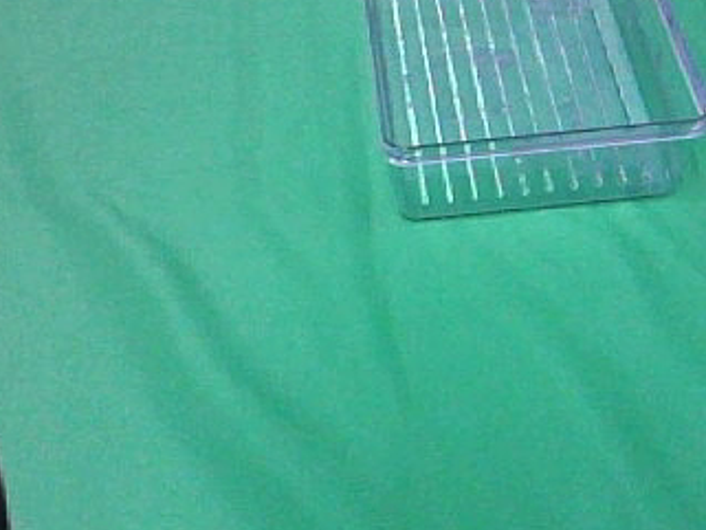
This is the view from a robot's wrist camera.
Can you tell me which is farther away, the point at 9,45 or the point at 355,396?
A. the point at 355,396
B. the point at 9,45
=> B
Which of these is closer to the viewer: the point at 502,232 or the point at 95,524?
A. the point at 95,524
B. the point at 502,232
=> A
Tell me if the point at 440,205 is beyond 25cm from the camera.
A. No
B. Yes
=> B
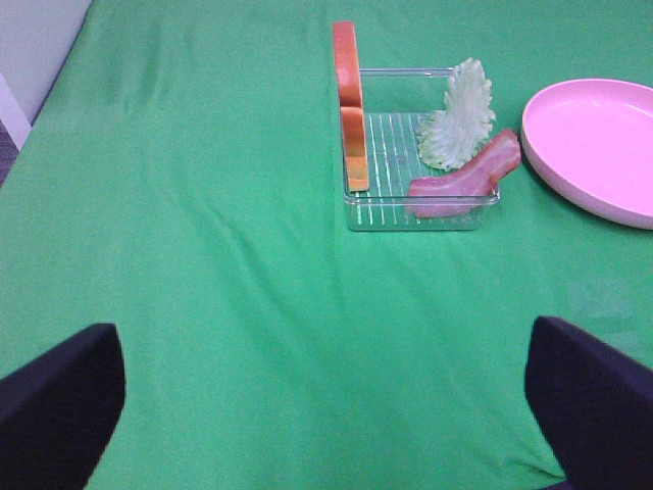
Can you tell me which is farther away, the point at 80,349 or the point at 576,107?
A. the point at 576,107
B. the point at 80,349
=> A
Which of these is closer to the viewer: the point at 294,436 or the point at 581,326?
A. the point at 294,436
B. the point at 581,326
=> A
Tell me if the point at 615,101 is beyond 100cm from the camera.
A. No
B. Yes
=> A
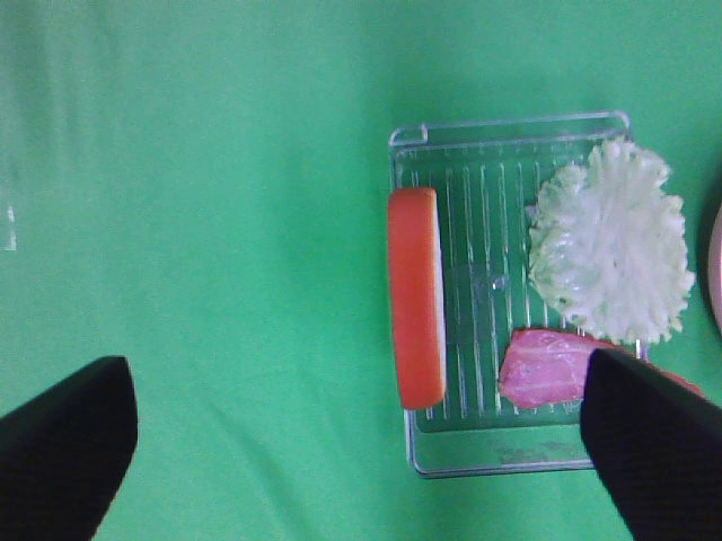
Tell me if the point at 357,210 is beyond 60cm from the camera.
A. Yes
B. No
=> B
